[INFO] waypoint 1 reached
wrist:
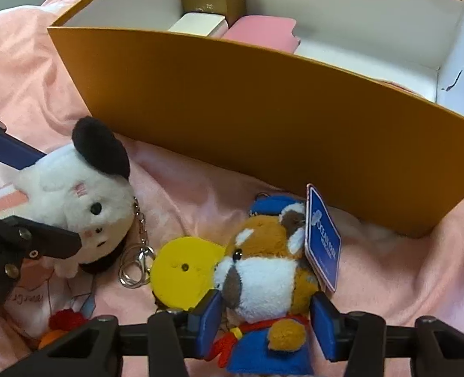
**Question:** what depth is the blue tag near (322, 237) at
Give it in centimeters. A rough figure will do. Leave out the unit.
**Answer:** 13

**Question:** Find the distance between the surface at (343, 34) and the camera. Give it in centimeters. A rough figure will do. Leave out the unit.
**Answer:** 31

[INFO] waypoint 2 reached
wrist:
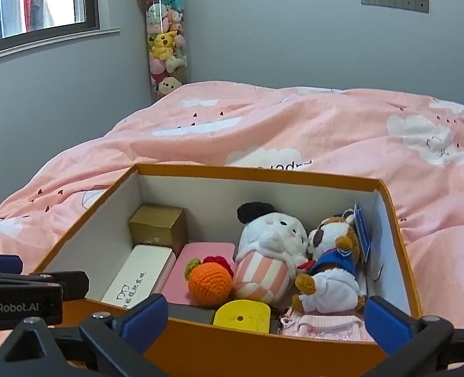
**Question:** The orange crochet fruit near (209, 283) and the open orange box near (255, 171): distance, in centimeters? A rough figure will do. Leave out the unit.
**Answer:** 13

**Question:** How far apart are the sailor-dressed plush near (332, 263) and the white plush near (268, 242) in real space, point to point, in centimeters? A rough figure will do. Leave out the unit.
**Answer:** 7

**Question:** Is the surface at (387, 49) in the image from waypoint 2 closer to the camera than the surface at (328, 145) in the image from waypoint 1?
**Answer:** no

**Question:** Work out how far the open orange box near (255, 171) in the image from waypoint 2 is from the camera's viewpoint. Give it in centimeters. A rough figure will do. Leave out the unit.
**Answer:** 35

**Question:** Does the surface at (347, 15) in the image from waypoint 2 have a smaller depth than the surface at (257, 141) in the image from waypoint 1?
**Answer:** no

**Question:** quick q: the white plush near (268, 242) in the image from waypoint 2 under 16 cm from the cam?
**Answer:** no

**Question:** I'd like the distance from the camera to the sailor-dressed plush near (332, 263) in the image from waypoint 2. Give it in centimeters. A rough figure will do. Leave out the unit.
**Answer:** 27

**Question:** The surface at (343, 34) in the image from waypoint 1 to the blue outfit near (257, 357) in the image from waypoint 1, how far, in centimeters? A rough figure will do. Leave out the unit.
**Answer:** 33

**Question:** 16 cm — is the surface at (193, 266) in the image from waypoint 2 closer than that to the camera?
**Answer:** no

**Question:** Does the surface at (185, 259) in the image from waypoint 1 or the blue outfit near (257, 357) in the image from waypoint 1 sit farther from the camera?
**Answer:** surface at (185, 259) in the image from waypoint 1

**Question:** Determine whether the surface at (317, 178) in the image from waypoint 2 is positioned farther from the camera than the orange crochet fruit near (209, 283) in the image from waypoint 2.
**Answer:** yes

